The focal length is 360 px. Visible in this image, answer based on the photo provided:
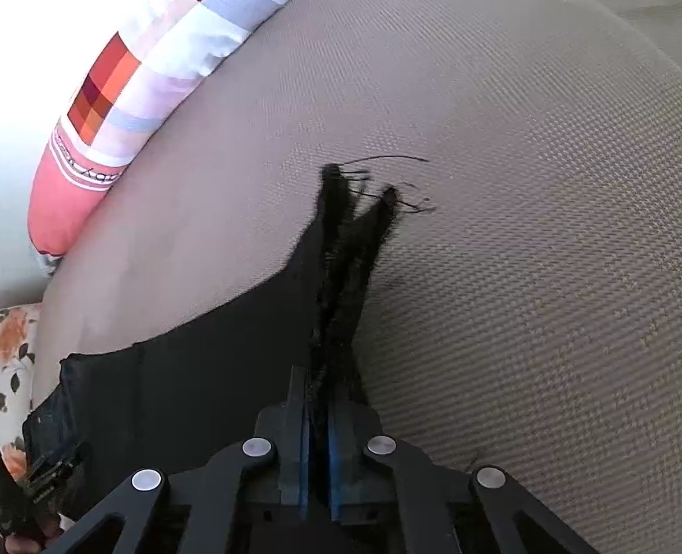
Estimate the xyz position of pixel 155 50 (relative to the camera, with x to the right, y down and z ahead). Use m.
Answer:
(-0.218, -0.278, 0.325)

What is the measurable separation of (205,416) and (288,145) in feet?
0.63

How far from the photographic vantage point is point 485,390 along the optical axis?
126 millimetres

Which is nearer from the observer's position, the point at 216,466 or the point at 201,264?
the point at 216,466

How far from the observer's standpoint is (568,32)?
0.14 meters

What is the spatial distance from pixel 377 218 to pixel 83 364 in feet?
1.41

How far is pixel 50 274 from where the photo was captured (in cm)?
68.8

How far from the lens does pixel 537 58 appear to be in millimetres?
148

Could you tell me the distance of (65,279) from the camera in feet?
1.91

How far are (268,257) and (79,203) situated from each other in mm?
533

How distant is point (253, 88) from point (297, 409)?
0.32 metres

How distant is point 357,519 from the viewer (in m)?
0.06

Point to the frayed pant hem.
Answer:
(345,250)

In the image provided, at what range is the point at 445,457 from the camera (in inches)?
4.95

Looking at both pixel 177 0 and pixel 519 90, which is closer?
pixel 519 90

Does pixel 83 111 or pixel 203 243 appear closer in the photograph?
pixel 203 243

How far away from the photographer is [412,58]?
0.655 ft

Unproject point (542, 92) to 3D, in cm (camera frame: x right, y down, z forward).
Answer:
(10.4, -9.4, 14.3)
